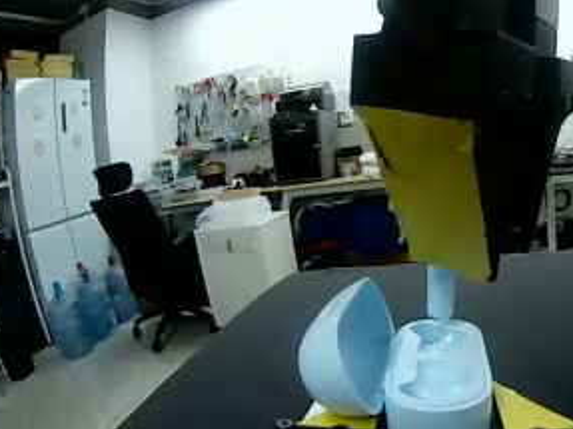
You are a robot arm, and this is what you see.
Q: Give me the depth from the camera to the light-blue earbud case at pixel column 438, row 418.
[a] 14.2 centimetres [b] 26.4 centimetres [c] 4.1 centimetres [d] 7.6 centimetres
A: d
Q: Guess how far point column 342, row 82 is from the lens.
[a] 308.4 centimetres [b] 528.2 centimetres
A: a
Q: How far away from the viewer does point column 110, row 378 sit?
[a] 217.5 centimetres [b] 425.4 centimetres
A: a
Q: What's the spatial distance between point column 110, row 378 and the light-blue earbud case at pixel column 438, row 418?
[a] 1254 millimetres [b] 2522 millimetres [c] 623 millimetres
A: b
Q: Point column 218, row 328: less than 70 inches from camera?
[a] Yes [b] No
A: b
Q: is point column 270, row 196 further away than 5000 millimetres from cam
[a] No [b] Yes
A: a
